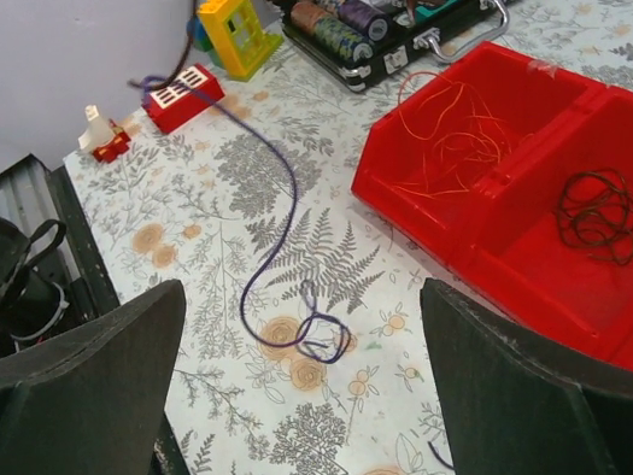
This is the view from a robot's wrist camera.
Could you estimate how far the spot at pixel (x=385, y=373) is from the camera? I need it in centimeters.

Roughly 36.1 cm.

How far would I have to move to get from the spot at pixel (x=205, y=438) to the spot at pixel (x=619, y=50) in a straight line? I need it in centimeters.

Roughly 54.6 cm in a straight line.

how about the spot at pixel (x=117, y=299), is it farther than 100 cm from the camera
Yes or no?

No

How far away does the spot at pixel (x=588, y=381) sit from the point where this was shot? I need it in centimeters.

About 7.3 cm from the camera.

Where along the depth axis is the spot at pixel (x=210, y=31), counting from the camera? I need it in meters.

Maybe 0.597 m.

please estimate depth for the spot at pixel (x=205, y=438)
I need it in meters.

Looks like 0.370 m.

